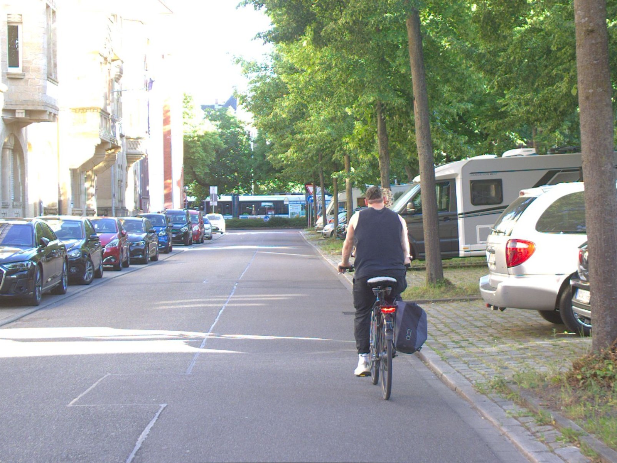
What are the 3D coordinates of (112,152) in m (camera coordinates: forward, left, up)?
(51.44, 7.65, 3.07)

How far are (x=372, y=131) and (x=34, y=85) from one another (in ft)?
31.5

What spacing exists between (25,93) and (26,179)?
3.67 meters

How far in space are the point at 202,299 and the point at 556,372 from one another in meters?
11.8

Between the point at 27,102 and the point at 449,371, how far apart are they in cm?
2649

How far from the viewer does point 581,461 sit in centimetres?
783

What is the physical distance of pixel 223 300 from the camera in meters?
22.0

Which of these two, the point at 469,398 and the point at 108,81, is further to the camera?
the point at 108,81

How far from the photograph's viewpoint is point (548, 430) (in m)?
8.88

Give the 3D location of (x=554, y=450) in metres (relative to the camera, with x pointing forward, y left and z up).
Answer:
(8.12, -1.51, -1.33)

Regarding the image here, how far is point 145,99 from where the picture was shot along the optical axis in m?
68.0

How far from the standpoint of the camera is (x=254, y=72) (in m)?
47.6

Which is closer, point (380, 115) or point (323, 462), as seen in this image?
point (323, 462)

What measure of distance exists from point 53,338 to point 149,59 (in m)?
53.0

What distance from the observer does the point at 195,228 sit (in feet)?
208

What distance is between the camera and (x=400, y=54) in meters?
33.6

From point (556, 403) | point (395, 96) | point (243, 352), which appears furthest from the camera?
point (395, 96)

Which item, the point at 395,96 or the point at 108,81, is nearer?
the point at 395,96

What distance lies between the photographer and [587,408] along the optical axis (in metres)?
9.11

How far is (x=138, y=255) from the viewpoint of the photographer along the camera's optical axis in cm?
3793

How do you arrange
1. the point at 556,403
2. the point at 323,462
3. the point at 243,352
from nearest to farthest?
the point at 323,462, the point at 556,403, the point at 243,352

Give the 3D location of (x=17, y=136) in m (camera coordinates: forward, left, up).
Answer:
(37.24, 8.24, 2.67)

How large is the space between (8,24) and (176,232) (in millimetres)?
16368
